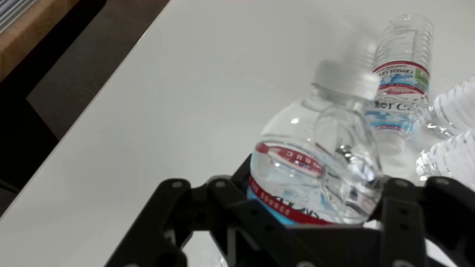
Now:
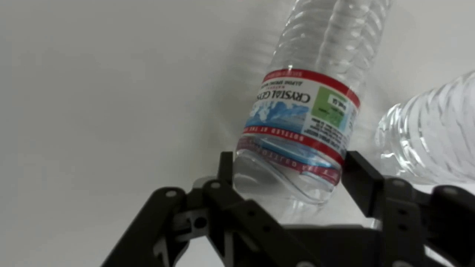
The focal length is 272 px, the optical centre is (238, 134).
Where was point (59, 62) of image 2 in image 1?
[256, 50]
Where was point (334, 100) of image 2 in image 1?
[423, 74]
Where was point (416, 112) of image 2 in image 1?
[458, 91]
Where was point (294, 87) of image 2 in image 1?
[403, 67]
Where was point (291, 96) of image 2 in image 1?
[402, 71]
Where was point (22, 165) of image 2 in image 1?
[242, 98]
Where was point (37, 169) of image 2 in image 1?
[250, 102]
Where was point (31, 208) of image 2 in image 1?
[249, 122]
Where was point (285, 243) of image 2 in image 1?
on the gripper
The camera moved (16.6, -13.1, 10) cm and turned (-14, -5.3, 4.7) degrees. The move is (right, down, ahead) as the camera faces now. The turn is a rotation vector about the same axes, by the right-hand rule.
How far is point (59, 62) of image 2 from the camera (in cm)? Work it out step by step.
In image 1: (256, 50)
Lens distortion: small
With the camera's turn undone = (256, 50) rotated by (14, 5.3, -4.7) degrees = (274, -34)
Shift in x = 274 - 59 = 215 px
Pixels from centre = 274 - 238 = 36 px
Depth = (focal length · move right - pixels from centre · move ahead) / shift = (272 · 16.6 - 36 · 10) / 215 = (4515.2 - 360) / 215 = 4155.2 / 215 = 19.3 cm
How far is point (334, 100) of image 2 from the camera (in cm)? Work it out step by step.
In image 1: (423, 74)
Lens distortion: small
With the camera's turn undone = (423, 74) rotated by (14, 5.3, -4.7) degrees = (475, -29)
Shift in x = 475 - 334 = 141 px
Pixels from centre = 475 - 238 = 237 px
Depth = (focal length · move right - pixels from centre · move ahead) / shift = (272 · 16.6 - 237 · 10) / 141 = (4515.2 - 2370) / 141 = 2145.2 / 141 = 15.2 cm
